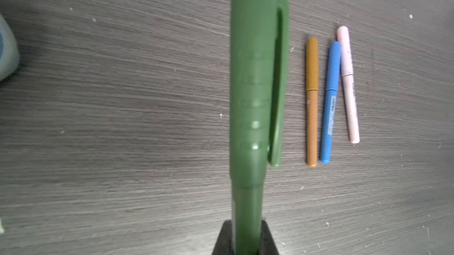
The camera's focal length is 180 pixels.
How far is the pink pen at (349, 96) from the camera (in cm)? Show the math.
Actual span ≈ 14.1 cm
Endpoints: (342, 26), (355, 143)
Span in the image = sqrt((355 - 342)^2 + (143 - 26)^2) = 118 px
Distance = focal length * actual span / span in the image = 180 * 14.1 / 118 = 21.5 cm
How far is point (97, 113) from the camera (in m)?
0.136
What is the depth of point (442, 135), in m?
0.320
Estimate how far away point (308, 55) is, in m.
0.211
